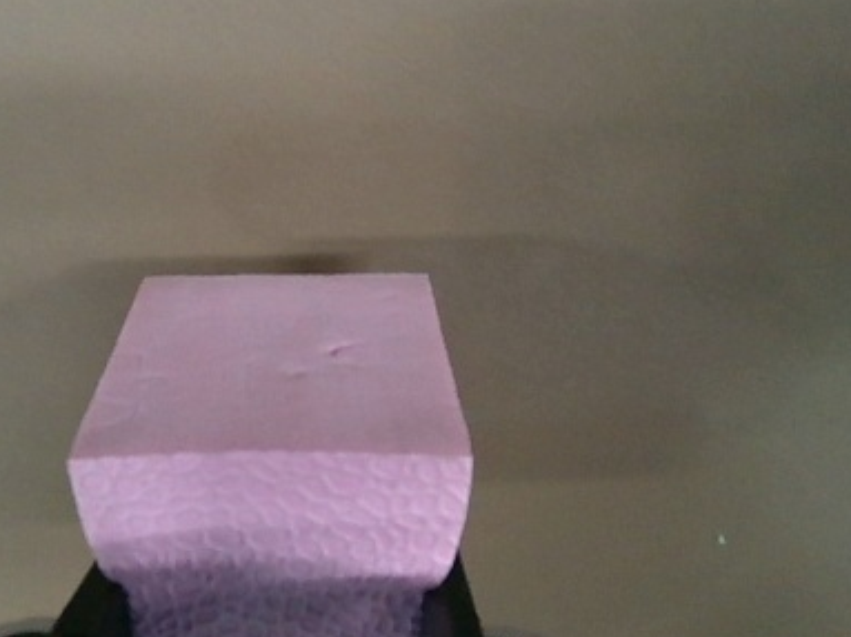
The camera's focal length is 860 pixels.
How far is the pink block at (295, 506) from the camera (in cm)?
12.9
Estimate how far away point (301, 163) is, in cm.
20.9
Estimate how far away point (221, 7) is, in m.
0.193
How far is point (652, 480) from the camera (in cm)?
25.8
